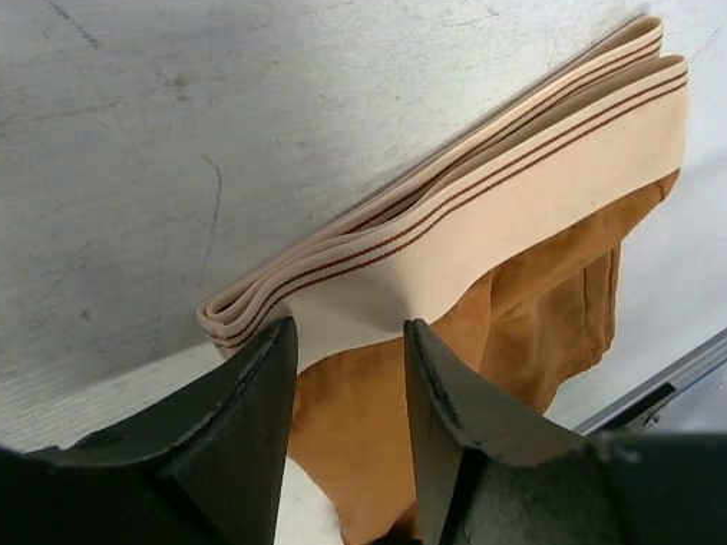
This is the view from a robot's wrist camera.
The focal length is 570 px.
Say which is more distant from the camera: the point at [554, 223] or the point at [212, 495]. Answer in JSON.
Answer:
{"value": "point at [554, 223]"}
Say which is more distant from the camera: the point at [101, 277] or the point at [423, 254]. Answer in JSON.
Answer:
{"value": "point at [423, 254]"}
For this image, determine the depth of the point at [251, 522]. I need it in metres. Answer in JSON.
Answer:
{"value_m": 0.095}
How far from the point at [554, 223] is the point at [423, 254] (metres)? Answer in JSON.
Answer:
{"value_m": 0.055}
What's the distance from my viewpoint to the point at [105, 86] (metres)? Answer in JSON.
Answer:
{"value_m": 0.096}
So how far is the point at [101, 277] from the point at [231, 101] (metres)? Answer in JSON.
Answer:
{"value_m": 0.046}
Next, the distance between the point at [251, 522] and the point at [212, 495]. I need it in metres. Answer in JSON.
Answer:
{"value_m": 0.026}
